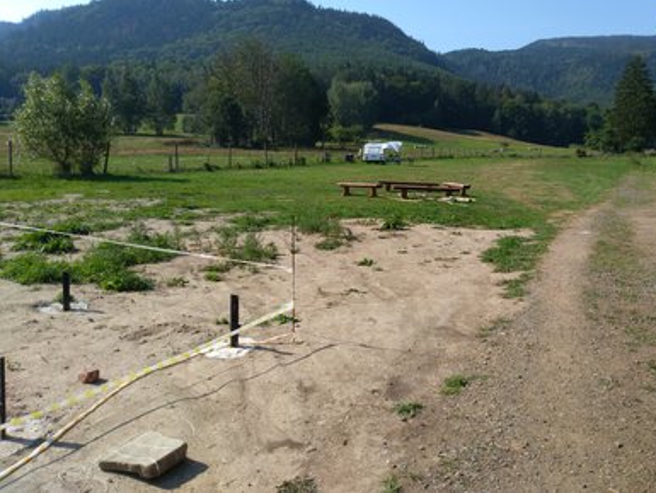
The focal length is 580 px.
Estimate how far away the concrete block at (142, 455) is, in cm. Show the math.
Endpoints: (98, 464), (187, 444)
True size ≈ 44.7 cm
Apparent size = sqrt((187 - 98)^2 + (464 - 444)^2) = 91 px
Distance from the camera = focal length * true size / apparent size = 580 * 44.7 / 91 = 284.9 cm
